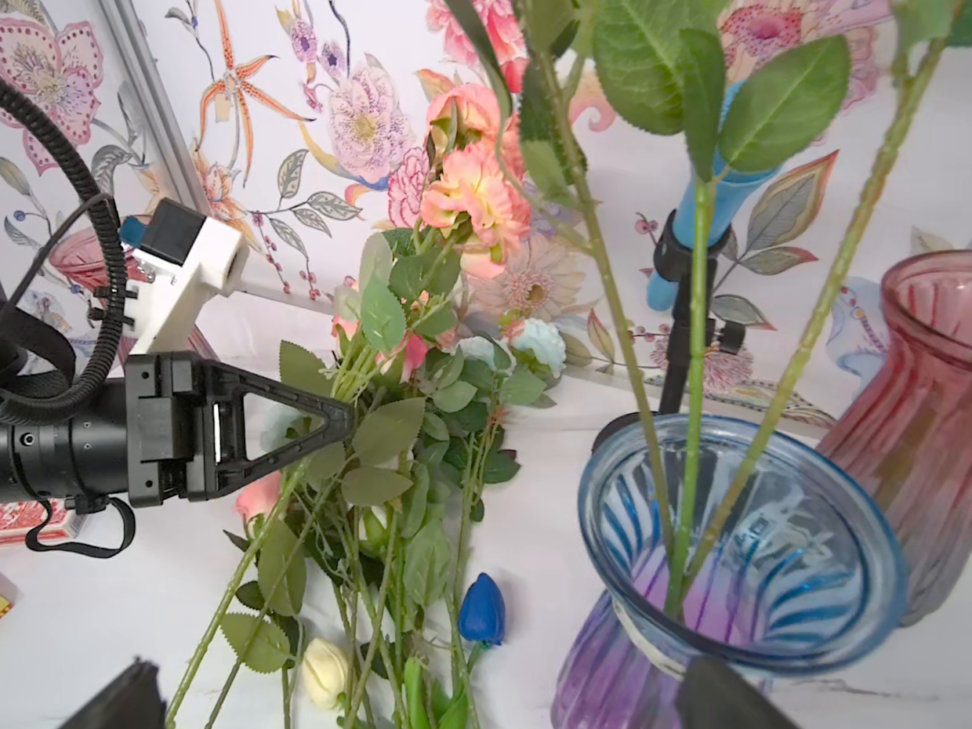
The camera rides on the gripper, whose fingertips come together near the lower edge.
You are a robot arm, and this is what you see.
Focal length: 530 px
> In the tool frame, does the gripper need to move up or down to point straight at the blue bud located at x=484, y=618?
down
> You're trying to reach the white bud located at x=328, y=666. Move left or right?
left
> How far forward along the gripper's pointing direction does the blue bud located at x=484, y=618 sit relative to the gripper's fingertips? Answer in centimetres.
20.3cm
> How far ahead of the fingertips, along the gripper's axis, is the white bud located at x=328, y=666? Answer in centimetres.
18.3cm
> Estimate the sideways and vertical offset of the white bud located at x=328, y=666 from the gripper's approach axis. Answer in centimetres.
left: 6.3cm, then down: 22.4cm
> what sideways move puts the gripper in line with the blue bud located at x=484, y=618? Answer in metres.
right: 0.045m
